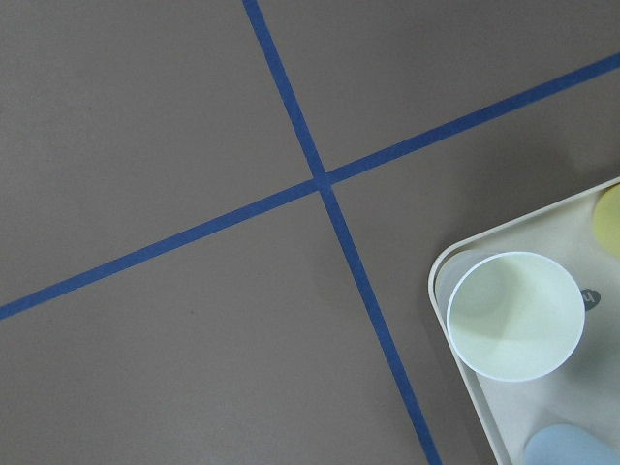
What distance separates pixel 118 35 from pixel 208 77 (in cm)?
7.5

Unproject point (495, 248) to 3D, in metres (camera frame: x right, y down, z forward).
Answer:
(0.137, 0.010, 0.335)

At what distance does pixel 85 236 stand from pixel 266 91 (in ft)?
0.596

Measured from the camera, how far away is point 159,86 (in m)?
0.339

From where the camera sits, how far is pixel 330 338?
0.351m

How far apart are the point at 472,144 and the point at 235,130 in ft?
0.575

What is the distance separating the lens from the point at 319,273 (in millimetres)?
347

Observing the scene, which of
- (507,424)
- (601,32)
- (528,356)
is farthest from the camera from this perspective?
(507,424)

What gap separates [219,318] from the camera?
0.355 metres

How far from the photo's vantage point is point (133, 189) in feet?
1.144

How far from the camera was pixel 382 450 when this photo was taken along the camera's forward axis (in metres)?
0.359

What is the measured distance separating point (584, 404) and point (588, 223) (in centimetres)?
14.0

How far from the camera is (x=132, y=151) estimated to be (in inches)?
13.61

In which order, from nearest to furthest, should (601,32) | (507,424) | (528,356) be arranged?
(528,356), (601,32), (507,424)

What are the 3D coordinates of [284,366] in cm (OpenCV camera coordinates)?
(-2.1, 10.4, 35.6)

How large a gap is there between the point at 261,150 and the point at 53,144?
0.532ft

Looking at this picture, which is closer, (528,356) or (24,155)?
(528,356)

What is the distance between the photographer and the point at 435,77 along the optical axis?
1.072 ft

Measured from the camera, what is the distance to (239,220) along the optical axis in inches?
13.63

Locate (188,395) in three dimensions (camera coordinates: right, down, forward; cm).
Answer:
(-9.8, 13.0, 36.3)

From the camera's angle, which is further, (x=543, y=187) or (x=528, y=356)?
(x=543, y=187)

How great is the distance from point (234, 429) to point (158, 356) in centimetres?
8.5
